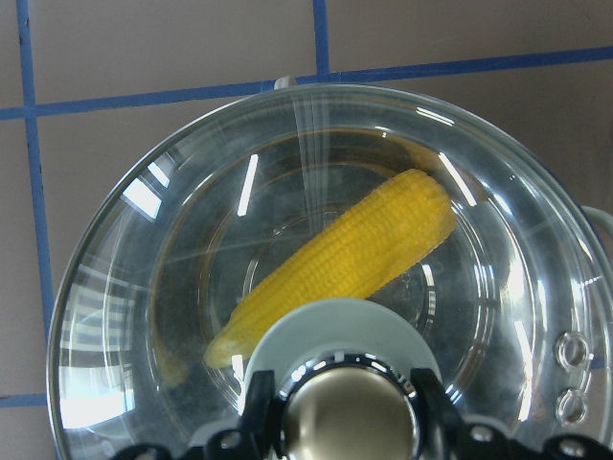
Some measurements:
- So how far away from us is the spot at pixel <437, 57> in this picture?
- ~34 centimetres
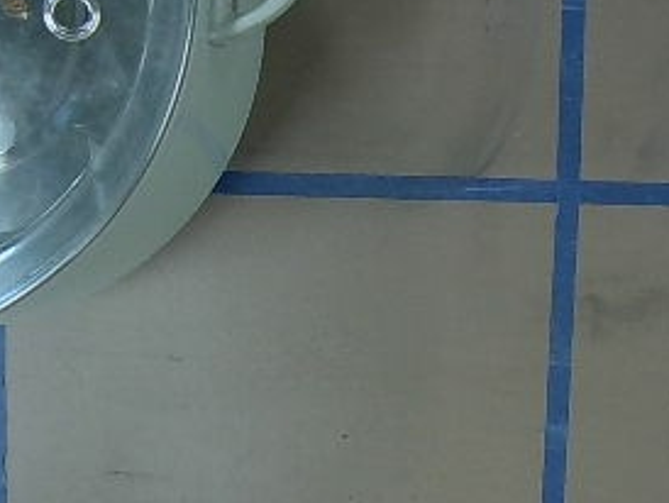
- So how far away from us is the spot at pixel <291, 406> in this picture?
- ~49 centimetres
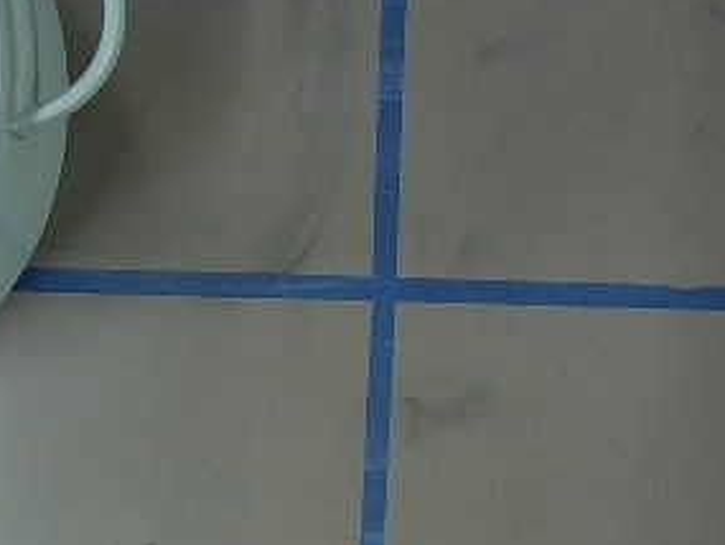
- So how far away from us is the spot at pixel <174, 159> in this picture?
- ~47 centimetres
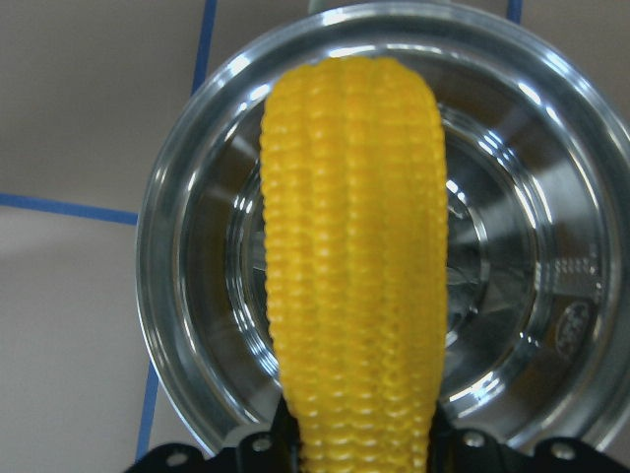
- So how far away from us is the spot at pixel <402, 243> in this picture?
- ~12 centimetres
